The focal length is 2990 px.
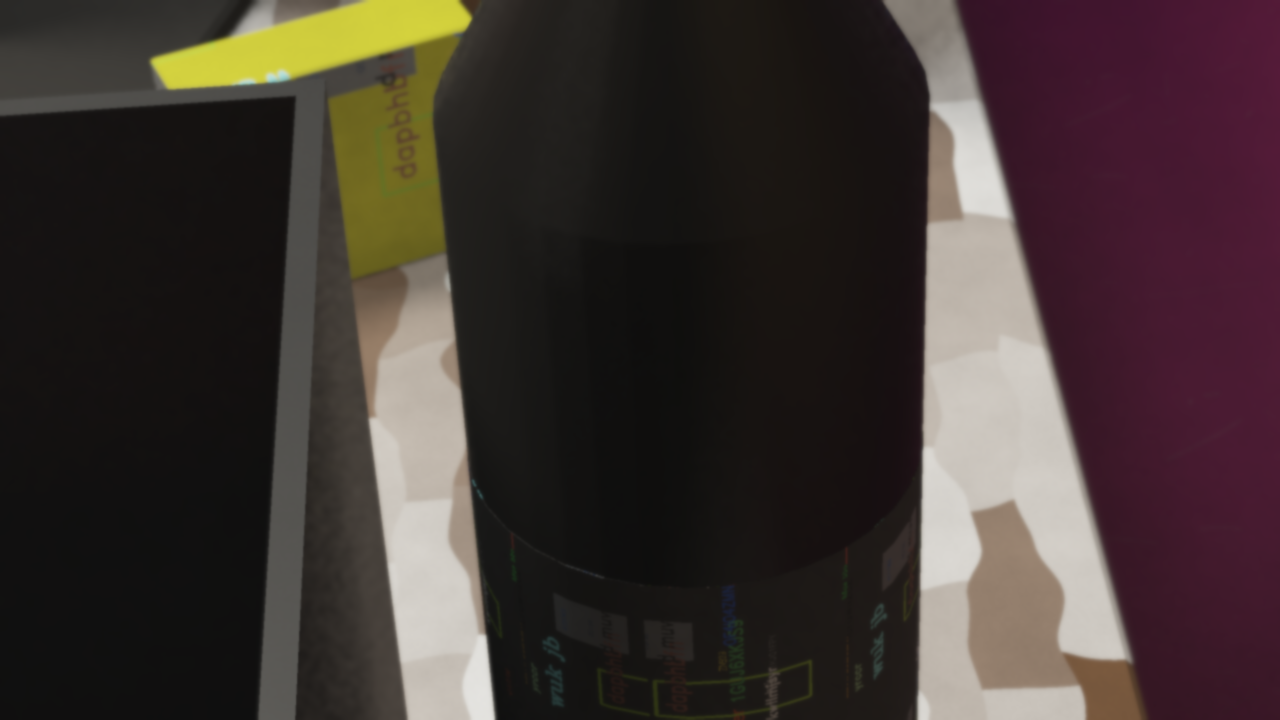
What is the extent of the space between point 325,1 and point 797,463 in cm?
51.1

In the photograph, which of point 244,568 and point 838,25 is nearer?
point 838,25

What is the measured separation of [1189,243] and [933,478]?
1203 millimetres

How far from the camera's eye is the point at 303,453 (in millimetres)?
474

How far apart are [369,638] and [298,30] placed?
0.317 meters

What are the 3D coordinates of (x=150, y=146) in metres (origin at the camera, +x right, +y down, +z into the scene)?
(-0.092, -0.040, 0.560)

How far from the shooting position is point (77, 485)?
0.610 m

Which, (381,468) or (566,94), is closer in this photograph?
(566,94)

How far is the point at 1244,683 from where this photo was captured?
164.5 cm

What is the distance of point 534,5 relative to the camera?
19.64 inches

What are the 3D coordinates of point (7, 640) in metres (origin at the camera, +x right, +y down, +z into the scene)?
(-0.134, 0.060, 0.636)

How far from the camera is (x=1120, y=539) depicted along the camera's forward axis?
1.742 metres

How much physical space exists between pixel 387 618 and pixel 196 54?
26.9cm

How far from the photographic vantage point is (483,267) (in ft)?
1.704

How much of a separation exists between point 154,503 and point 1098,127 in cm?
152.9

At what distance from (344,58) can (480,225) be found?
33.3cm

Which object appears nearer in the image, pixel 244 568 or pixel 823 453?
pixel 823 453

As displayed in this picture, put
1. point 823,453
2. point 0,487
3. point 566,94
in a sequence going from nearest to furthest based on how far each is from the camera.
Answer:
point 566,94, point 823,453, point 0,487

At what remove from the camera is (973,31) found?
85.68 inches

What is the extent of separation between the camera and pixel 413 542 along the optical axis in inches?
31.04

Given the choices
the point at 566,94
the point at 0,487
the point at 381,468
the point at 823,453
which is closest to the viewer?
the point at 566,94

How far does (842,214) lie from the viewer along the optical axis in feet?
1.647

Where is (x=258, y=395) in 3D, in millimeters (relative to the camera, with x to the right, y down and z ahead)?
(-76, 7, 599)
